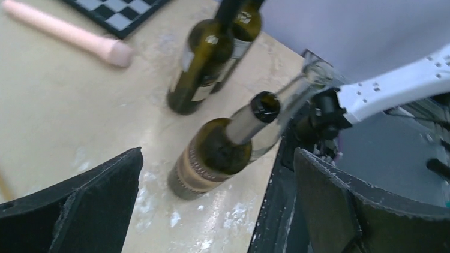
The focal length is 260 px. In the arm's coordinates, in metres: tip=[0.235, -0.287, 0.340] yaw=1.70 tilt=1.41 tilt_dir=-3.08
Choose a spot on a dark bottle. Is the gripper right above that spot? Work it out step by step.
Dark bottle: at (216, 154)
Spot straight below the gripper: (150, 227)
Error right in the picture ≈ 0.041 m
Error up in the picture ≈ 0.055 m
Picture right, in the arm's axes = (cos(yaw), sin(yaw)) = (cos(1.70), sin(1.70)) = (-0.129, 0.992)
Picture up, in the arm's axes = (-sin(yaw), cos(yaw)) = (-0.992, -0.129)
Move = error right × picture right + error up × picture up = 0.041 × (-0.129, 0.992) + 0.055 × (-0.992, -0.129) = (-0.060, 0.034) m
Target = tip + move = (0.235, -0.287) + (-0.060, 0.034) = (0.175, -0.253) m
Length of the move = √((-0.060)² + 0.034²) = 0.069 m
Lined up (within 0.02 m)? 0.069 ≥ 0.02, so no
